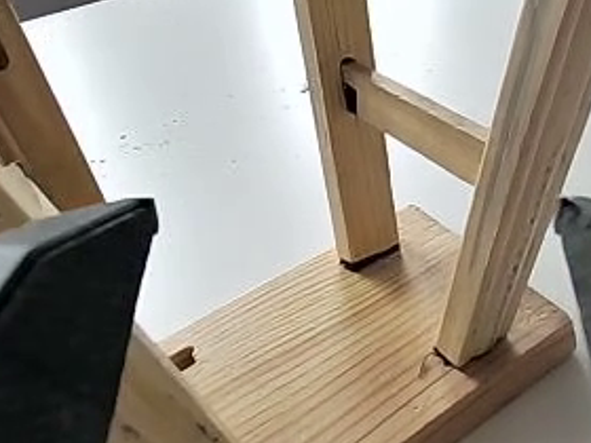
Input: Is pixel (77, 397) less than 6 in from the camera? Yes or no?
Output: yes
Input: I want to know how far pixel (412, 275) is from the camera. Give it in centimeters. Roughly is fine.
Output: ~35 cm
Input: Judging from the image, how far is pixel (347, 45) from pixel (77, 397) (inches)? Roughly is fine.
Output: ~10 in
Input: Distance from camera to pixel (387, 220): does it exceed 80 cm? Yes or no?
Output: no
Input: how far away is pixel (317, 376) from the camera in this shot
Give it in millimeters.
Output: ~312 mm
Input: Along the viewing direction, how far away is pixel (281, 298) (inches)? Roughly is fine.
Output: ~14 in
